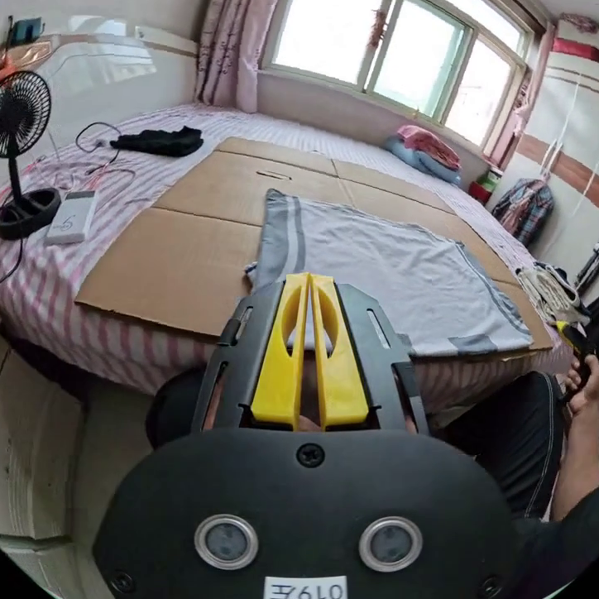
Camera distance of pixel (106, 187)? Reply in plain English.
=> Pixel (106, 187) sits 0.484 metres from the camera.
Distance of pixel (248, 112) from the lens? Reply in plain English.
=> Relative to the camera, pixel (248, 112) sits at a depth of 1.737 metres.
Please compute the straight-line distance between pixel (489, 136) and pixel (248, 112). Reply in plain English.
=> The distance from pixel (489, 136) to pixel (248, 112) is 3.437 metres.
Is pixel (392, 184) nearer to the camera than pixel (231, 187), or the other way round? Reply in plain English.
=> Of pixel (231, 187) and pixel (392, 184), the shallower in depth is pixel (231, 187).
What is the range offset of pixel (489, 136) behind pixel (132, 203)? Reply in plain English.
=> Pixel (489, 136) sits deeper in the scene than pixel (132, 203), by 1.709 metres.
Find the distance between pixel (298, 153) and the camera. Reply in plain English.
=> The picture puts pixel (298, 153) at a depth of 1.042 metres.
